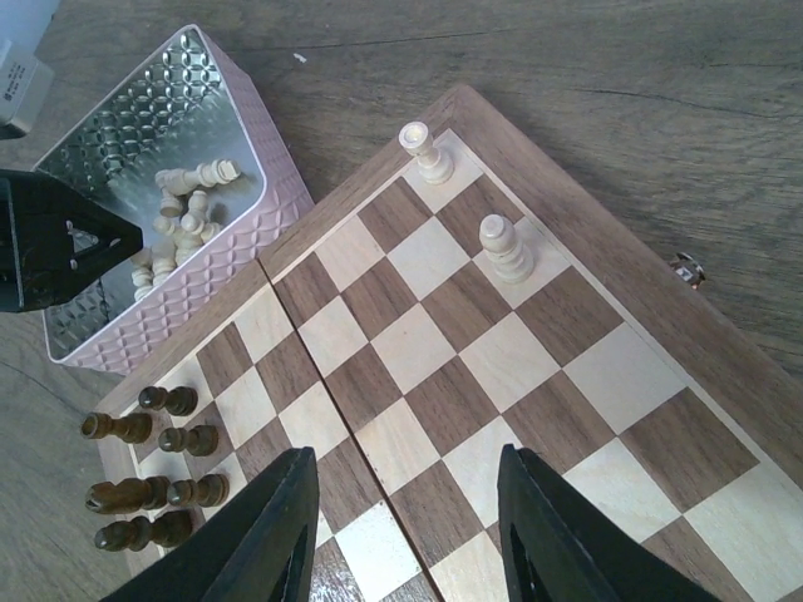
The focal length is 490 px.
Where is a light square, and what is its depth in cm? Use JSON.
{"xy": [620, 375], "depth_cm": 18.0}
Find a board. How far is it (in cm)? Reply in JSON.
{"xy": [374, 345], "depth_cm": 22.5}
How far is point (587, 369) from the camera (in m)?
0.185
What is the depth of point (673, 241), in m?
0.209
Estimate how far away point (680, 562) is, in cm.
15.7
